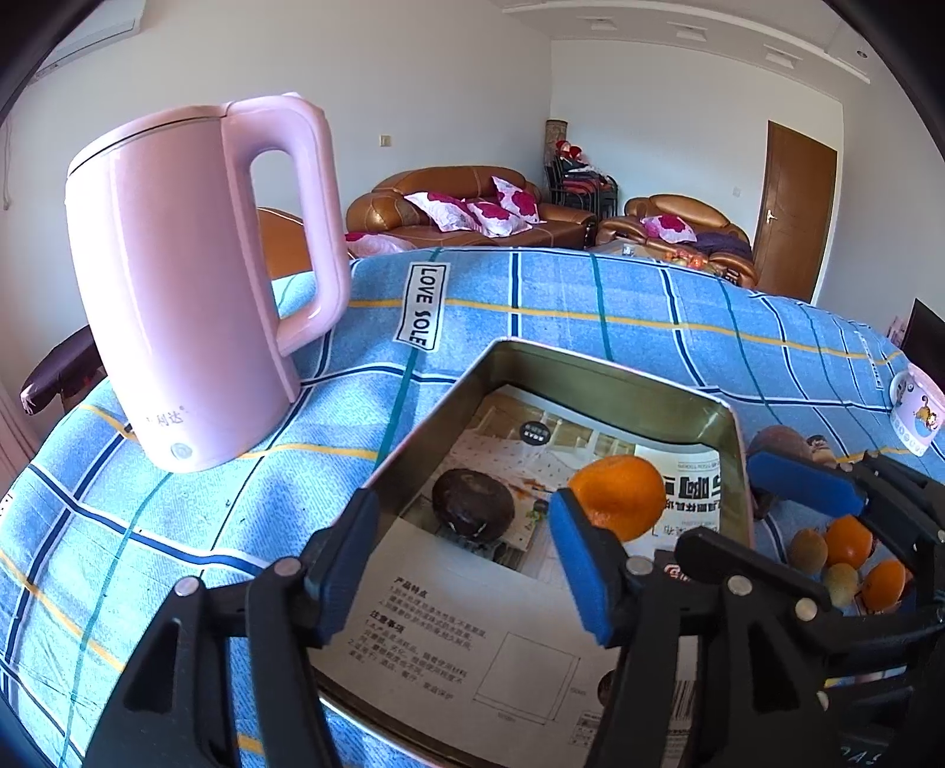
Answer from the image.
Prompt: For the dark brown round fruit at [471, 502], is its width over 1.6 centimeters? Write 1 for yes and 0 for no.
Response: 1

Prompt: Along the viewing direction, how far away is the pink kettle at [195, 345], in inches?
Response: about 6.2 inches

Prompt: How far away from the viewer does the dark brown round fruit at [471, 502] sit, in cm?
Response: about 14.5 centimeters

